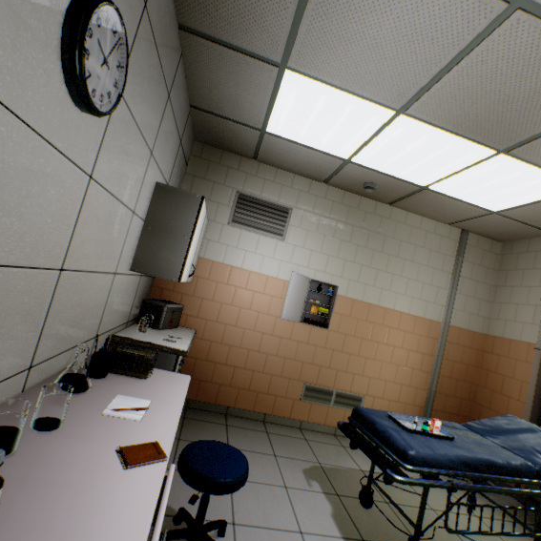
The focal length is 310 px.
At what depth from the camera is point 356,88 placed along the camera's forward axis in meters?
2.33

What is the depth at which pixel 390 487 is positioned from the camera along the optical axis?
3144 mm

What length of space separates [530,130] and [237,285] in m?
3.19

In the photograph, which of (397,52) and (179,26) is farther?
(179,26)

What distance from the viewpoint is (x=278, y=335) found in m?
4.05

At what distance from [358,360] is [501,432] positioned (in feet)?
5.53

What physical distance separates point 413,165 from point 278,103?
1.55 meters

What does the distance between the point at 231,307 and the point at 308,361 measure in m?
1.27

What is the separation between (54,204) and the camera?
1.31 meters

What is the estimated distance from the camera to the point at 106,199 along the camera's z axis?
1.81 metres

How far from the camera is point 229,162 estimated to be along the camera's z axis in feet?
13.2

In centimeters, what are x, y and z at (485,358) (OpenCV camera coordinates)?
(316, 130, 447)

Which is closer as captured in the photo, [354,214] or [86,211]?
[86,211]

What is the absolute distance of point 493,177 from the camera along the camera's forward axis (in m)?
3.04

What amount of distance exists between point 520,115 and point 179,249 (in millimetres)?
2792

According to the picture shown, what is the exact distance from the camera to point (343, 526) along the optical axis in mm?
2380

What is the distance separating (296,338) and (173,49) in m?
3.31

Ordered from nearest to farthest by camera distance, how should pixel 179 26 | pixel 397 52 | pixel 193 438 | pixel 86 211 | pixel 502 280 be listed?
pixel 86 211 < pixel 397 52 < pixel 179 26 < pixel 193 438 < pixel 502 280

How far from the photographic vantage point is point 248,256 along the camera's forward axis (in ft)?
13.2

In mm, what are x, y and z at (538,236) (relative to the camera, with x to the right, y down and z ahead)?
(3636, -463, 4113)

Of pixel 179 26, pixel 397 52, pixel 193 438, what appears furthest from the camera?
pixel 193 438

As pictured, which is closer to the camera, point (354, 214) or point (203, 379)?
point (203, 379)

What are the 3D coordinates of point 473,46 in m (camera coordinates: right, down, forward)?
(1.19, -1.31, 1.79)
